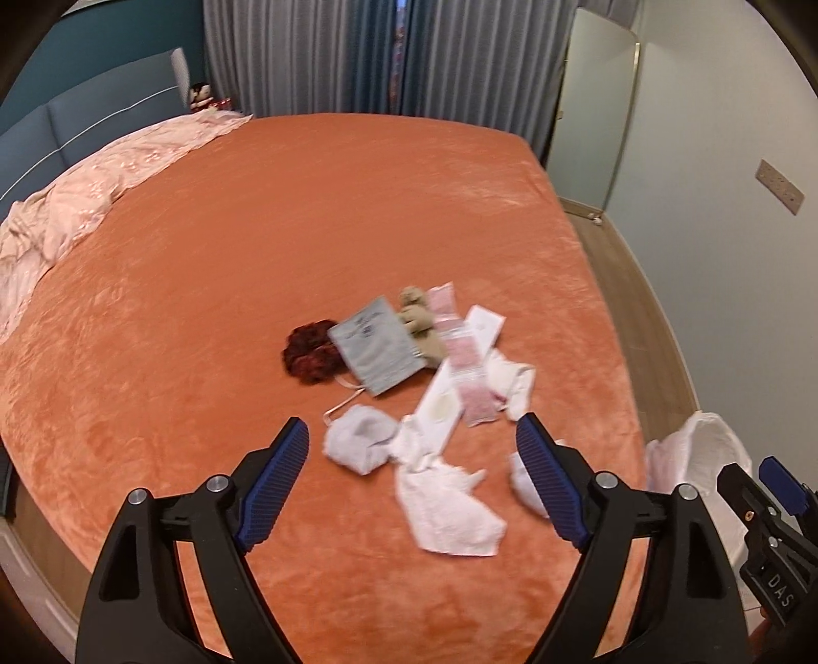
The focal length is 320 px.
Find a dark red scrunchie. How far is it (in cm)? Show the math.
Pixel: (311, 358)
Opposite edges: (283, 360), (336, 347)
Size in the image = √((336 − 283)² + (360 − 347)²) = 55 px
True size ≈ 6.4 cm
Distance = focal length × true size / size in the image = 320 × 6.4 / 55 = 37.2 cm
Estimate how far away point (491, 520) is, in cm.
24.3
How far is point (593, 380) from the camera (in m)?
0.371
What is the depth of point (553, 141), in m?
1.554
